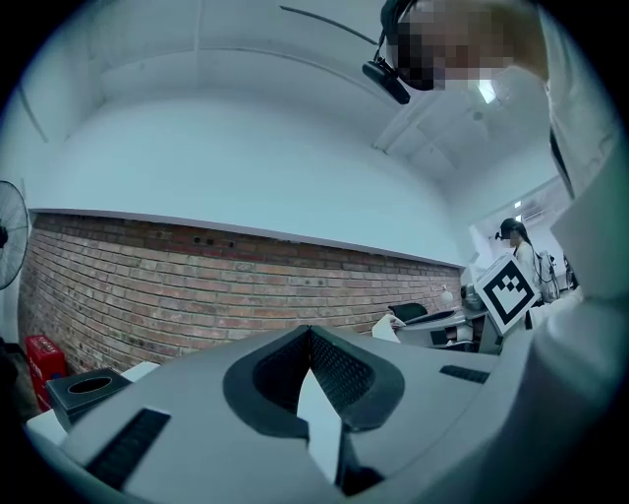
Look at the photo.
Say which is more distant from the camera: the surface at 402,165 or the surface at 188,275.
The surface at 402,165
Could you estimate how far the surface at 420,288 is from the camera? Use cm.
133.2 cm
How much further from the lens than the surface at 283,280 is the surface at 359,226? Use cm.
18.1 cm
